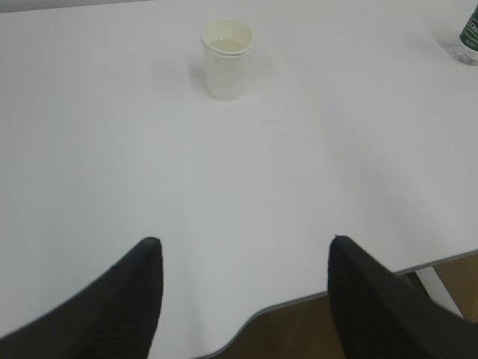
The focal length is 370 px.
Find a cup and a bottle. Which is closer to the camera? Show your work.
Cup: at (226, 39), depth ≈ 48.2 cm
Bottle: at (465, 52), depth ≈ 59.0 cm
Compare the depths: 48.2 < 59.0
Closer to the camera: cup
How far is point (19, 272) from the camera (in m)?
0.35
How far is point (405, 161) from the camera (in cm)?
45.9
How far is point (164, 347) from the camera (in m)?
0.32
